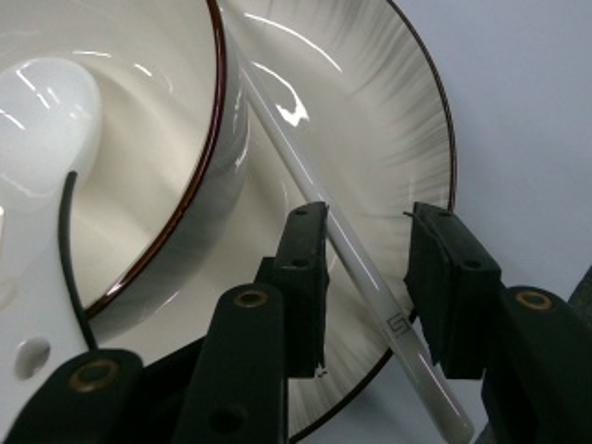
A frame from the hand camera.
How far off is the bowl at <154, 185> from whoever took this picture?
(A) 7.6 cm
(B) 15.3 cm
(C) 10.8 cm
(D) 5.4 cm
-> (B)
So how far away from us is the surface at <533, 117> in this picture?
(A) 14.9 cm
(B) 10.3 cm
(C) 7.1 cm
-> (A)
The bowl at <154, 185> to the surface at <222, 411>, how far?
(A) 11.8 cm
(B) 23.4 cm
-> (A)
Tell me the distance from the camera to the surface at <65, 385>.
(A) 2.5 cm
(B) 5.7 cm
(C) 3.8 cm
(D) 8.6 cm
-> (B)
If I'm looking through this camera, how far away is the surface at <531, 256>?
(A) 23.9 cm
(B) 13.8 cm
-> (B)
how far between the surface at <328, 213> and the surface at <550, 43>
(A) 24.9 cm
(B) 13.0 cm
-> (B)
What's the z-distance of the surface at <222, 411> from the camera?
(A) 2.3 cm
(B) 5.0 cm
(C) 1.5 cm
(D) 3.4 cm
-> (B)
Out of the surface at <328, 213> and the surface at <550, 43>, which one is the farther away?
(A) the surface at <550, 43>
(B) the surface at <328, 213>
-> (A)
